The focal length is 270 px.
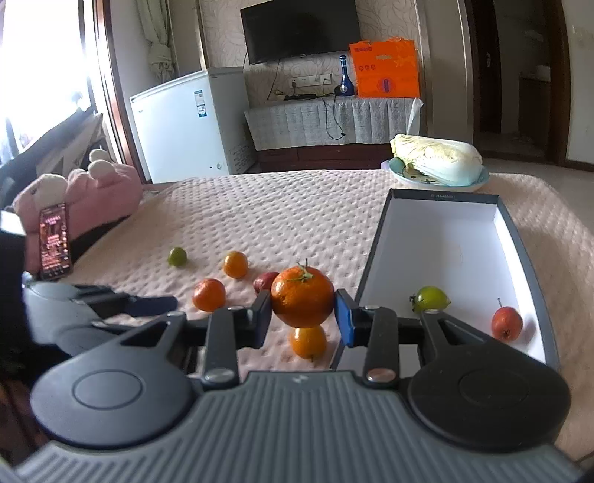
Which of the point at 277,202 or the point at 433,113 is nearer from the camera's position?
the point at 277,202

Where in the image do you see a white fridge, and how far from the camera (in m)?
(185, 126), 1.813 m

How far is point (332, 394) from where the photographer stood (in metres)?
0.050

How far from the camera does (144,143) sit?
196.9 cm

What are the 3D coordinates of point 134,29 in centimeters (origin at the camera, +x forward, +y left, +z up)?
(170.6, 155.0, 185.3)

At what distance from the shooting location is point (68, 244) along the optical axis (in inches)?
16.14

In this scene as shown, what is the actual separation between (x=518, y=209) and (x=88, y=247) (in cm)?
83.1

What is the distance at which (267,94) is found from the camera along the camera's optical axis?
7.119 ft

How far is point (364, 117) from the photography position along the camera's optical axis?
1670 millimetres

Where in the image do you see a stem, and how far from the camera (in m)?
(304, 273), 0.144 m

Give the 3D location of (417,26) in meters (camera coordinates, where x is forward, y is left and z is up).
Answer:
(1.531, -0.883, 1.530)

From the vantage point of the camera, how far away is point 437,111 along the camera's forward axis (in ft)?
5.940

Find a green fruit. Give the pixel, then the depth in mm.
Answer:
[430,298], 226 mm

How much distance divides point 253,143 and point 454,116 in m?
1.660

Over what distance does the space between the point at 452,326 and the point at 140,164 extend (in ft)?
8.704

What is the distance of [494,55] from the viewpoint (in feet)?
7.081

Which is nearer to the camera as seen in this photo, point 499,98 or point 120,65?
point 120,65

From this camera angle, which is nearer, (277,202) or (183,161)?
(277,202)

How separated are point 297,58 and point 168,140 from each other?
1.223 meters

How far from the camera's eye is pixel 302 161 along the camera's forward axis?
1966mm

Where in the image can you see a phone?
[55,241]

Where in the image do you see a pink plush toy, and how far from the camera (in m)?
[100,186], 0.487 m

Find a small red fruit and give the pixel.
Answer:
(506,323)
